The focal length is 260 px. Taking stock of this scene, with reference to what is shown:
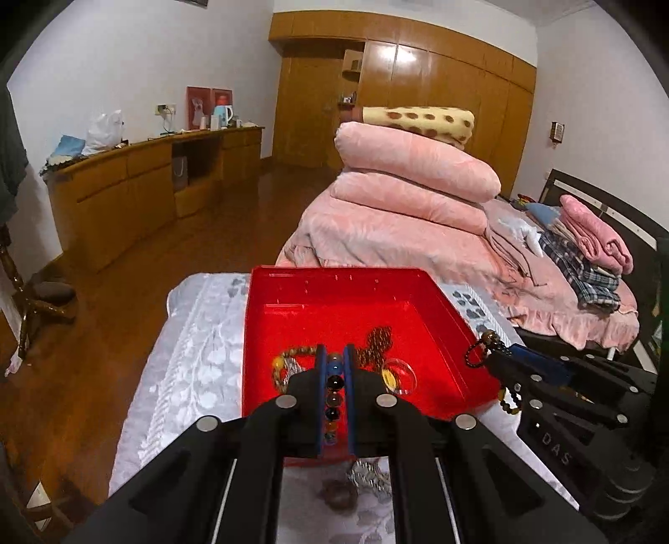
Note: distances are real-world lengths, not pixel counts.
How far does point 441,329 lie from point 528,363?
0.21 m

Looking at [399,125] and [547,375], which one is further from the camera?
[399,125]

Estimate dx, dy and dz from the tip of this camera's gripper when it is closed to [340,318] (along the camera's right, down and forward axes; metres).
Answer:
(0.009, 0.012, 0.231)

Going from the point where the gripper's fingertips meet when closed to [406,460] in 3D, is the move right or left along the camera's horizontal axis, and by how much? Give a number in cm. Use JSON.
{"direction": "right", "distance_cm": 1.9}

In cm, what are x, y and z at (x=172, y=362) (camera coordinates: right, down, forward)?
(-19.2, 9.1, 25.0)

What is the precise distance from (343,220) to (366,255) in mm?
136

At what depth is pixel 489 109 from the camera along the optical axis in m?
2.23

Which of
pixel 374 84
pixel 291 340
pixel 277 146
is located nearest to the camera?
pixel 291 340

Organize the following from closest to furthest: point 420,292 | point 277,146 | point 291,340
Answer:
point 291,340 < point 420,292 < point 277,146

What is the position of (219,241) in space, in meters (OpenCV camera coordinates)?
(-0.716, -0.271, 1.472)

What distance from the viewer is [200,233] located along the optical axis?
4.988 feet

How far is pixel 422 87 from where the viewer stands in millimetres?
2296

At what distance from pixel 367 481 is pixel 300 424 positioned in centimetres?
17.3

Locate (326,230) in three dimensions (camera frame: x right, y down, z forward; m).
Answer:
(-0.024, -0.169, 0.780)

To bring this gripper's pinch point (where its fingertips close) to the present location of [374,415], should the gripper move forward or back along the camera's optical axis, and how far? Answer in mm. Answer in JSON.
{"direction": "back", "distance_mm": 53}

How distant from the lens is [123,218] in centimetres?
105.8

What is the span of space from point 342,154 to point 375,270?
2.277 feet

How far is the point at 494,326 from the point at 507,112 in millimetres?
3497

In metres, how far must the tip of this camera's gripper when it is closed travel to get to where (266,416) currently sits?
0.06

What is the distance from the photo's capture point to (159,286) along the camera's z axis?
41.91 inches

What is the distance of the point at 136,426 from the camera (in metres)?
0.17

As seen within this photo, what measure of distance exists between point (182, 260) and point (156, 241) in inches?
13.32

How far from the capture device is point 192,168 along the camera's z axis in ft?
5.90

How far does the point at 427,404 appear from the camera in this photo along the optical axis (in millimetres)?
258

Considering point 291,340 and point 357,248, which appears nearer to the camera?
point 291,340

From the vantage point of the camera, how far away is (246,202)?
2.06 meters
